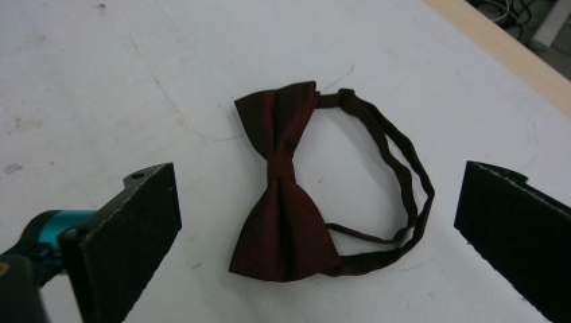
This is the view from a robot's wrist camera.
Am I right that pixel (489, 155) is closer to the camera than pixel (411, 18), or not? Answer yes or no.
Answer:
Yes.
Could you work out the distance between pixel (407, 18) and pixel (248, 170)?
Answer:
Approximately 20.0 centimetres.
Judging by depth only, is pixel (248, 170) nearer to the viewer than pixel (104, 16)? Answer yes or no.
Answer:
Yes.
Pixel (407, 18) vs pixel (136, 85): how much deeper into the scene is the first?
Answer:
Approximately 5.1 centimetres.
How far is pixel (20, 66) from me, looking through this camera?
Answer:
Approximately 20.7 centimetres.
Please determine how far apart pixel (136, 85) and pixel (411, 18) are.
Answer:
Approximately 23.5 centimetres.
